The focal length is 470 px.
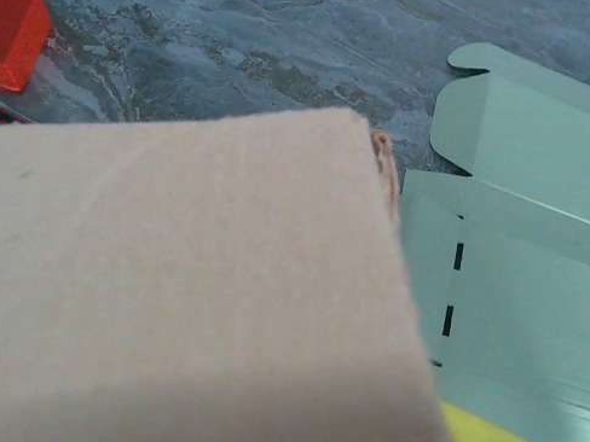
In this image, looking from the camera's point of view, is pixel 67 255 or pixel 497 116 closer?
pixel 67 255

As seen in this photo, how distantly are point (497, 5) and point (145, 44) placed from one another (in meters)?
0.32

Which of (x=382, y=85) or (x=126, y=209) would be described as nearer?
(x=126, y=209)

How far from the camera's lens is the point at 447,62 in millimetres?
390

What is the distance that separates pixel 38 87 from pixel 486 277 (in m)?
0.32

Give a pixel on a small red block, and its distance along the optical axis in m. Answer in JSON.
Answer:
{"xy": [1, 34], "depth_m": 0.297}

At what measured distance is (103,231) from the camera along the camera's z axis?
65 millimetres

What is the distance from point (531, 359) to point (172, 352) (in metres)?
0.30

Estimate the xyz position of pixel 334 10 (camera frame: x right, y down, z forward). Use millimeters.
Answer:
(33, -175, 389)

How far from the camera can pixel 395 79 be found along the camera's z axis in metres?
0.38

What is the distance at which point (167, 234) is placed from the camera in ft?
0.21

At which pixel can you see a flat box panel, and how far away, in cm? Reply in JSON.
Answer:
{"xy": [161, 294], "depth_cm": 5.7}

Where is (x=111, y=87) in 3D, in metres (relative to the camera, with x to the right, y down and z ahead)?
(-0.124, -0.091, 0.331)

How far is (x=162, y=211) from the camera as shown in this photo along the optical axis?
6.6 centimetres

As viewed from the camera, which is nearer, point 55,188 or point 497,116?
point 55,188

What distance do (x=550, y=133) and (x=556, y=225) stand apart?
81 mm

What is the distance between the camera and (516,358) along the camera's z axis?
291 millimetres

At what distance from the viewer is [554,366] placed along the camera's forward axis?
293 mm

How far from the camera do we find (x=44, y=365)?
52 mm
